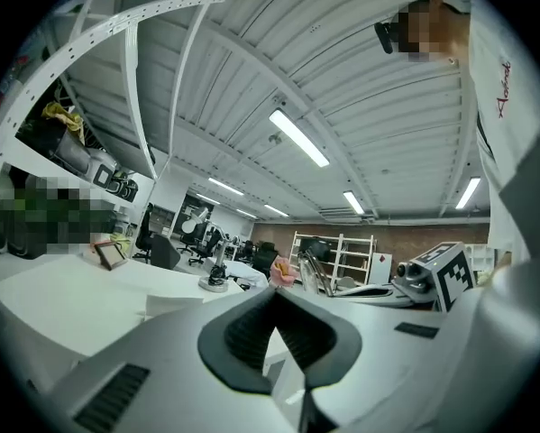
Of pixel x=388, y=245 and pixel x=219, y=285, the more remote from the camera is pixel x=388, y=245.
From where the picture was taken, pixel x=326, y=151 is about 7.3 ft away.
The depth of pixel x=177, y=257 is 4.1 ft.
Between pixel x=158, y=141 and pixel x=361, y=268, the distance is 16.5 ft.
The scene depth at pixel x=158, y=141 is 4.2 ft.
The real-world distance between pixel x=388, y=245 and pixel x=378, y=255 is approximately 2.3 ft.
The depth of pixel x=378, y=255 is 10.0 ft.
